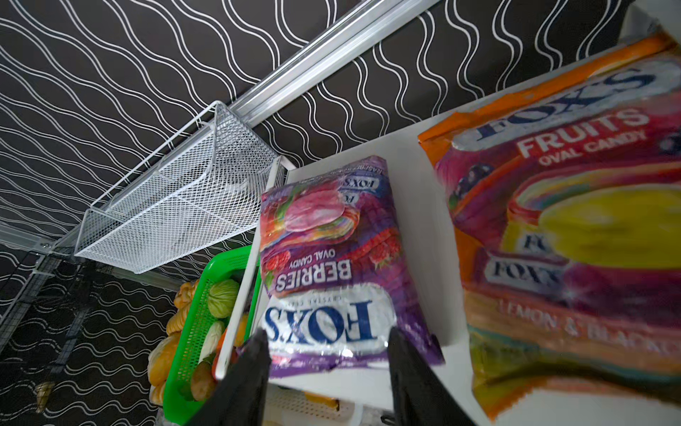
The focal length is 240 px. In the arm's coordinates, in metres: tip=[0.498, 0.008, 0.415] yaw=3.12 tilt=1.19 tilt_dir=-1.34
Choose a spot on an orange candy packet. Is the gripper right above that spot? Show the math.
Orange candy packet: pixel (571, 221)
Spot straight below the gripper: (372, 356)
Gap right in the image ≈ 0.099 m
Gap up in the image ≈ 0.036 m
Image right, in the arm's axes = (cos(yaw), sin(yaw)) = (cos(3.12), sin(3.12)) = (-1.000, 0.022)
Image up, in the arm's axes = (-sin(yaw), cos(yaw)) = (-0.022, -1.000)
Move = gap right * image right + gap up * image up = 0.099 * (-1.000, 0.022) + 0.036 * (-0.022, -1.000) = (-0.100, -0.034) m
New position = tip + move = (0.498, 0.008) + (-0.100, -0.034) = (0.398, -0.026) m
Distance to move = sqrt((-0.100)^2 + (-0.034)^2) = 0.106 m
Lined up (within 0.02 m)? 0.106 >= 0.02, so no
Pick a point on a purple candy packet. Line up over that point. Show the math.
Purple candy packet: pixel (332, 258)
Spot straight below the gripper: (372, 356)
Gap right in the image ≈ -0.014 m
Gap up in the image ≈ 0.050 m
Image right, in the arm's axes = (cos(yaw), sin(yaw)) = (cos(3.12), sin(3.12)) = (-1.000, 0.022)
Image up, in the arm's axes = (-sin(yaw), cos(yaw)) = (-0.022, -1.000)
Move = gap right * image right + gap up * image up = -0.014 * (-1.000, 0.022) + 0.050 * (-0.022, -1.000) = (0.013, -0.050) m
New position = tip + move = (0.498, 0.008) + (0.013, -0.050) = (0.511, -0.042) m
Distance to move = sqrt(0.013^2 + (-0.050)^2) = 0.052 m
Lined up already (within 0.02 m)? 0.052 >= 0.02, so no
